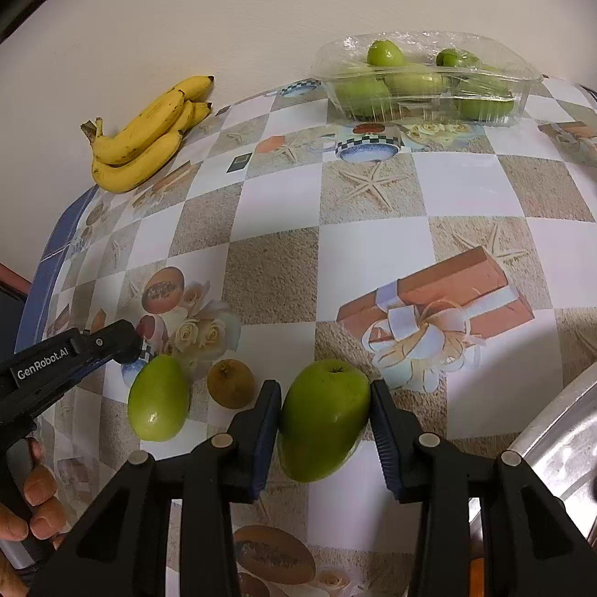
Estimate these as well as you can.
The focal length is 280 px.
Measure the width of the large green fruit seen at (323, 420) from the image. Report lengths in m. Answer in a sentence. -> The breadth of the large green fruit seen at (323, 420) is about 0.033 meters.
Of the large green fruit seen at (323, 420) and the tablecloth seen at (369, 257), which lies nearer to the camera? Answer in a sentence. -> Between the tablecloth seen at (369, 257) and the large green fruit seen at (323, 420), the nearer to the camera turns out to be the large green fruit.
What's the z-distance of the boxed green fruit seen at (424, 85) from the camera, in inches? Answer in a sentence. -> The boxed green fruit seen at (424, 85) has a depth from the camera of 5.7 inches.
